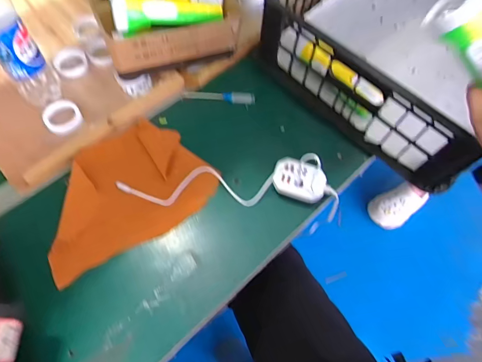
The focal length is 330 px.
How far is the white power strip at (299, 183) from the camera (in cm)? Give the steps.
Edges: (273, 171), (325, 188)
Physical size: about 8.0 cm
Apparent size = sqrt((325 - 273)^2 + (188 - 171)^2) = 55 px
Depth = focal length * physical size / apparent size = 330 * 8.0 / 55 = 48.0 cm
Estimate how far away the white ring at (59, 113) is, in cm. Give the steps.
Edges: (45, 126), (78, 108)
Physical size: about 6.0 cm
Apparent size = sqrt((78 - 45)^2 + (126 - 108)^2) = 38 px
Depth = focal length * physical size / apparent size = 330 * 6.0 / 38 = 52.1 cm
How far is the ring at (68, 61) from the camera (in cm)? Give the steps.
Edges: (52, 62), (88, 63)
Physical size: about 6.2 cm
Apparent size = sqrt((88 - 52)^2 + (63 - 62)^2) = 36 px
Depth = focal length * physical size / apparent size = 330 * 6.2 / 36 = 56.8 cm
